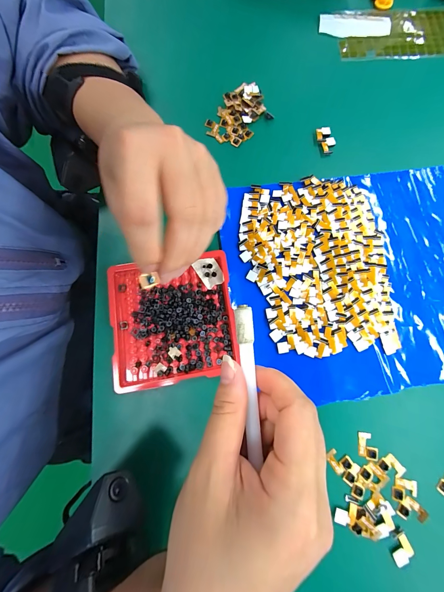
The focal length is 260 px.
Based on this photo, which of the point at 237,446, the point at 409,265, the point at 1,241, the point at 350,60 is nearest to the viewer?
the point at 237,446

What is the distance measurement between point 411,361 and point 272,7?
0.421 meters

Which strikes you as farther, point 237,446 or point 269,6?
point 269,6

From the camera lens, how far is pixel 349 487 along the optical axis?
0.216 metres

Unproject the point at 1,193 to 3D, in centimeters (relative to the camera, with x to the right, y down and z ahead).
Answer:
(-16.2, -7.9, 19.8)

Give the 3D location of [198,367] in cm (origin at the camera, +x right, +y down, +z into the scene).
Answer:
(-1.7, 5.3, 22.6)

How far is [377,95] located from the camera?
0.297m

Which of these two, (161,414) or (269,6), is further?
(269,6)

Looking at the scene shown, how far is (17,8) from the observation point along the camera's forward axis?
18.3 cm

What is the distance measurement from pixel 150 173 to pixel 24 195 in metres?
0.154

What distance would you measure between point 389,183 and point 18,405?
0.375m

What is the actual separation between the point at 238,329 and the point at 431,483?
0.197 meters

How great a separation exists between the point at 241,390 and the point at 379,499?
0.157 metres

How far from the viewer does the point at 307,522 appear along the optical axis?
0.383ft

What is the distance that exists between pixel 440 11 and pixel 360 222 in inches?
12.11

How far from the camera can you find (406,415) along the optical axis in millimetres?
217

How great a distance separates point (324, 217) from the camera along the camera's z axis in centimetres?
23.2

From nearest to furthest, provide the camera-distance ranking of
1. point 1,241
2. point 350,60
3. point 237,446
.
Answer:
point 237,446 < point 1,241 < point 350,60

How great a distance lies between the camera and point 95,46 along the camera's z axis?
197 millimetres

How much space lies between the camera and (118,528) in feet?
0.565

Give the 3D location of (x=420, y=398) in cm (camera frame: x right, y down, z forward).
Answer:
(16.1, 7.8, 21.7)

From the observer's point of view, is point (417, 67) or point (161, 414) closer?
point (161, 414)

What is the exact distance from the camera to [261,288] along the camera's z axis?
23.1 cm
